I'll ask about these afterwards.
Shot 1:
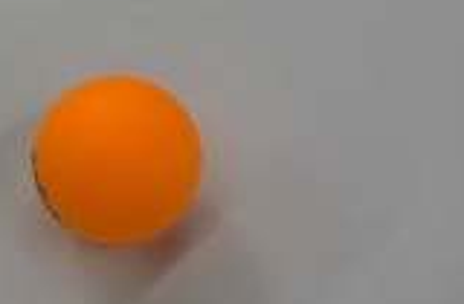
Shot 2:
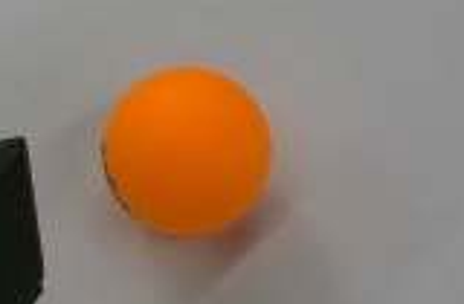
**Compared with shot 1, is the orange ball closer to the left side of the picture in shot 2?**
no

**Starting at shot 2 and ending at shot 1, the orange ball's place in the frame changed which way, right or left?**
left

